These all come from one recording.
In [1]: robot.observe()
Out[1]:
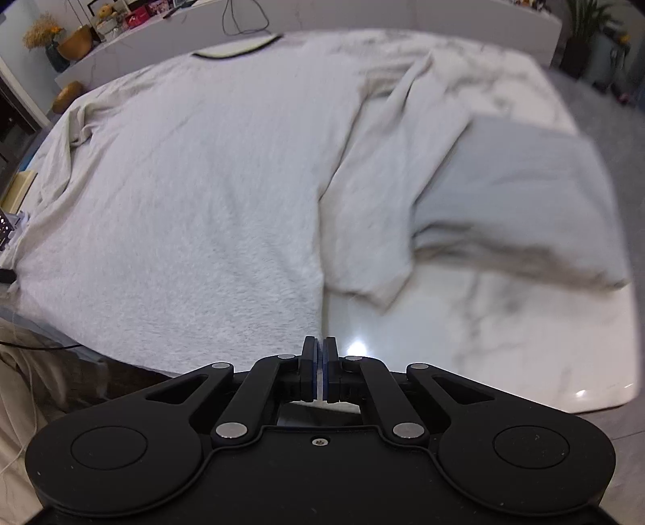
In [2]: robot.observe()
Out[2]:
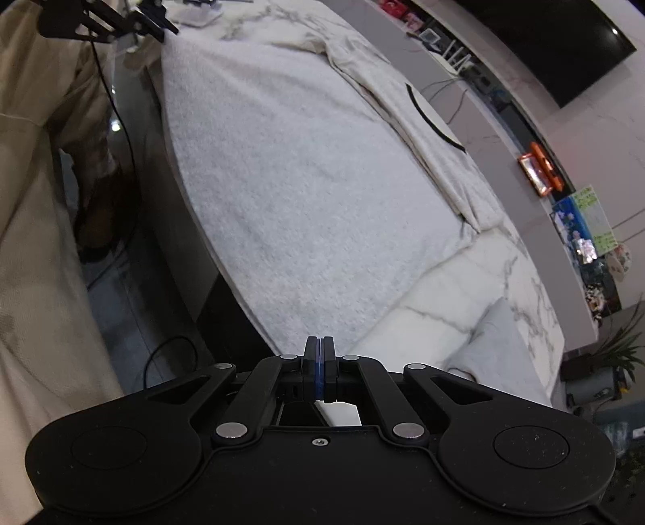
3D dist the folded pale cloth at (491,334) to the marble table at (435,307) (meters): 0.086
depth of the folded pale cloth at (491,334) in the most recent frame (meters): 0.315
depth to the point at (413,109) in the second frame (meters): 0.506
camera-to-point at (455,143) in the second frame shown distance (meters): 0.529
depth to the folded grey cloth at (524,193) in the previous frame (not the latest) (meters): 0.208
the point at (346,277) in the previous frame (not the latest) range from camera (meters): 0.234
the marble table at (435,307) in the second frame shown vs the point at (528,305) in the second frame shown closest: marble table at (435,307) in the second frame shown
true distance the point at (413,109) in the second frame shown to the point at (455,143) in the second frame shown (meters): 0.108
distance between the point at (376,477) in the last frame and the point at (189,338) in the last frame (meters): 0.557
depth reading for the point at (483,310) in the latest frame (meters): 0.365
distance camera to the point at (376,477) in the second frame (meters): 0.044
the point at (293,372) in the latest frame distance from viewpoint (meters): 0.100
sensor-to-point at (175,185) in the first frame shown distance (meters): 0.299
